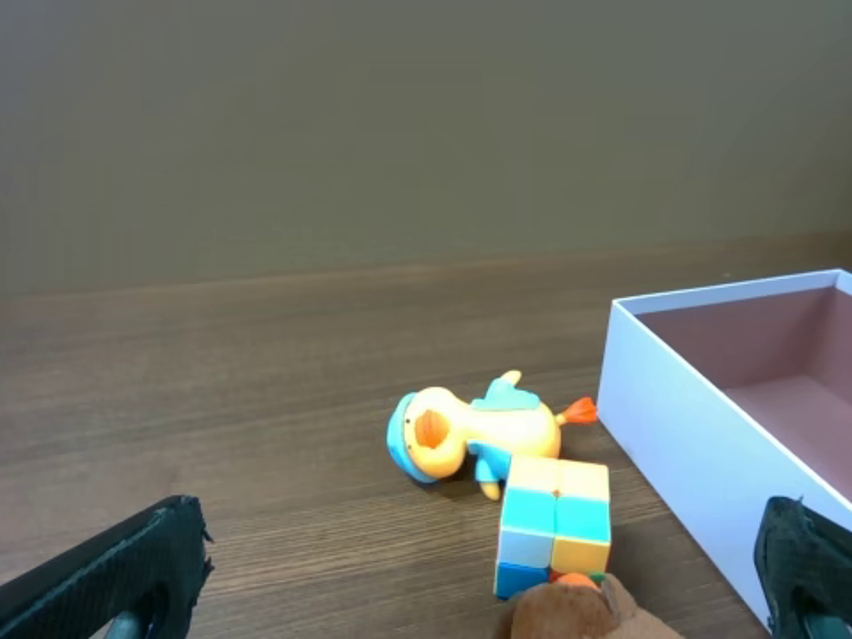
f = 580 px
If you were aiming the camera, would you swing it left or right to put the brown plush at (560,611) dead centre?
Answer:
right
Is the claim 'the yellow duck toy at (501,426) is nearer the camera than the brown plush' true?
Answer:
no
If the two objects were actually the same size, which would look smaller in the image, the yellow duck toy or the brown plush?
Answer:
the yellow duck toy
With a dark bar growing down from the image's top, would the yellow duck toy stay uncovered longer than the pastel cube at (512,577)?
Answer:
no
